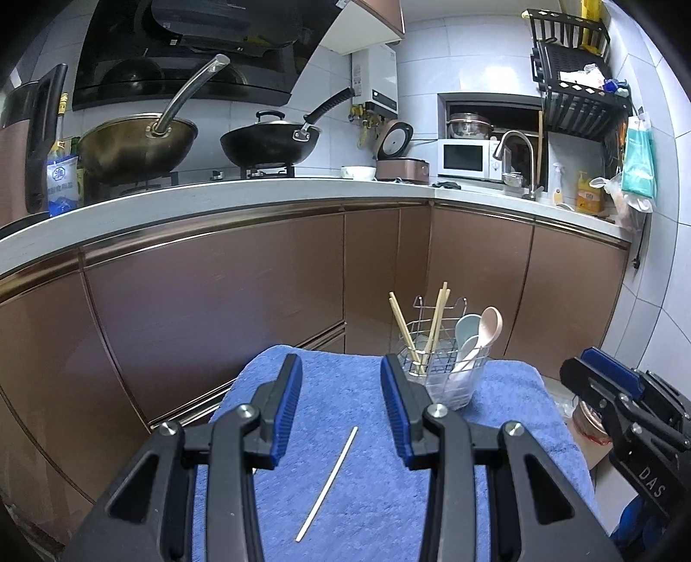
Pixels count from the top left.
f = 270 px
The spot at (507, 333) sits 97.7 cm from the camera.
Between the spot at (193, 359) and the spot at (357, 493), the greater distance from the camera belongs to the spot at (193, 359).
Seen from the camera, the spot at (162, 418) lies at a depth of 36.3 cm.
